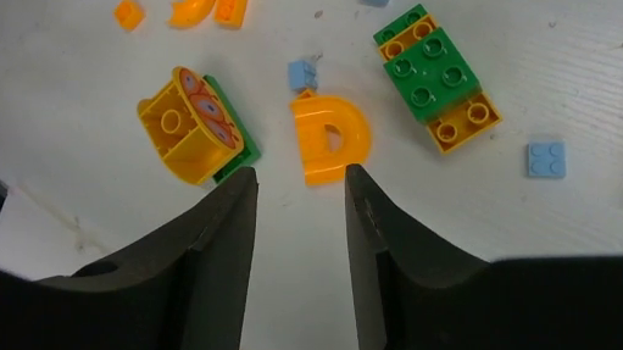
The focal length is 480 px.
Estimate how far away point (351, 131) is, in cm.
26.2
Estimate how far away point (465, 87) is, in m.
0.20
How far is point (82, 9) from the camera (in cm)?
37.7
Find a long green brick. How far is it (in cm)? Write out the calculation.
Pixel: (416, 12)
Opposite edges: (376, 41), (425, 7)
Apparent size = √((425 - 376)² + (41 - 7)²) = 60 px
Real size ≈ 3.2 cm
Depth = focal length · real size / apparent size = 480 · 3.2 / 60 = 25.6 cm
